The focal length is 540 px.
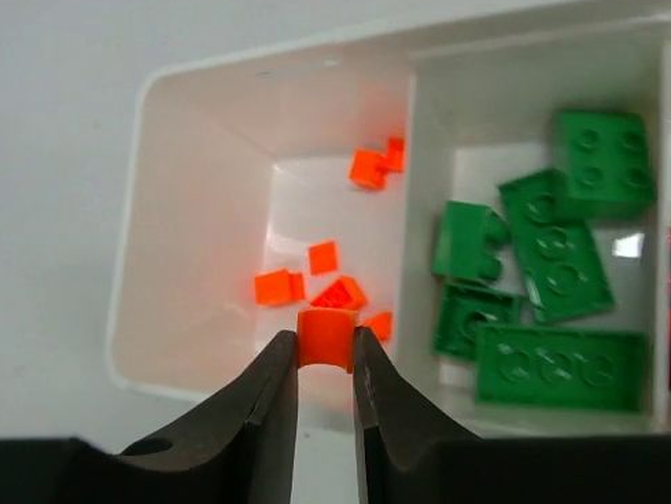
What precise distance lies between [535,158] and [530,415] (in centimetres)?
11.6

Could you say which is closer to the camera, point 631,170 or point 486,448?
point 486,448

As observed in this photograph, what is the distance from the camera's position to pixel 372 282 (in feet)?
0.914

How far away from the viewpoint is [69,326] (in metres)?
0.389

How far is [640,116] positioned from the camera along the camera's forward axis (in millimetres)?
208

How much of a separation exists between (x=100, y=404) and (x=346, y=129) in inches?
9.72

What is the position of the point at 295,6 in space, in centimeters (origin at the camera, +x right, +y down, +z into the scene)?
(-2.4, -14.9, 33.4)

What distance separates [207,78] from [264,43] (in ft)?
0.373

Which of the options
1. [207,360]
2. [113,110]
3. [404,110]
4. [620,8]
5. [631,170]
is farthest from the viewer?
[113,110]

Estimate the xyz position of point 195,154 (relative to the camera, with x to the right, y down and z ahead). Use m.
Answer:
(-0.069, -0.048, 0.271)

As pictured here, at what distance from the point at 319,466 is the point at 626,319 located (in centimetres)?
16.5

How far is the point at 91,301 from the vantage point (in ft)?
1.252

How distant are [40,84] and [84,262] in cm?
16.8

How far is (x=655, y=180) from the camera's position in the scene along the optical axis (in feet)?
0.643

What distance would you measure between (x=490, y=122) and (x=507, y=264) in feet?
0.211

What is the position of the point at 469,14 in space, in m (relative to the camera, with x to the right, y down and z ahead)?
(0.044, -0.077, 0.177)

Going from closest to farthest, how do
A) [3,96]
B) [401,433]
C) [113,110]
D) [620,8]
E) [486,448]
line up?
1. [486,448]
2. [401,433]
3. [620,8]
4. [113,110]
5. [3,96]

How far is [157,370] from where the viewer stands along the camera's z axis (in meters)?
0.246

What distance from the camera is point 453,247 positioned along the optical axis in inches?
8.82

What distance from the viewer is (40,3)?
1.534 feet

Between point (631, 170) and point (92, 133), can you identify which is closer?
point (631, 170)

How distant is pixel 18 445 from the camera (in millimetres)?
34

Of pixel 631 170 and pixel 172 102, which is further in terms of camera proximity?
pixel 172 102
